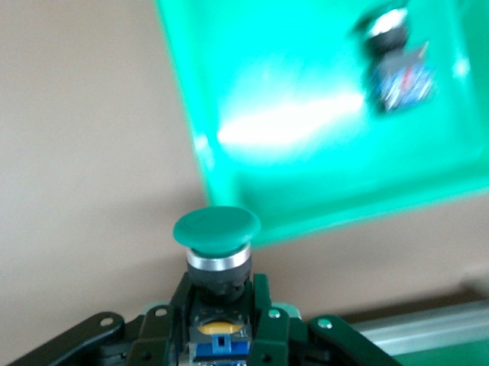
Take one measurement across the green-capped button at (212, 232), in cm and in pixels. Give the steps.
Real size ≈ 3.9 cm
Edge pixels: (173, 232), (258, 232)
Apparent size = 258 - 173 = 85 px
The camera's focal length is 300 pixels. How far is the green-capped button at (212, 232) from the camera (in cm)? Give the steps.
Depth = focal length × real size / apparent size = 300 × 3.9 / 85 = 13.8 cm
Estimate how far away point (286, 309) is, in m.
0.153
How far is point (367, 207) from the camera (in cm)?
23.8
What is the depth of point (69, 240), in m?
0.275
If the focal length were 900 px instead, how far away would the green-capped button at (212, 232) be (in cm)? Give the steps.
Depth = focal length × real size / apparent size = 900 × 3.9 / 85 = 41.3 cm
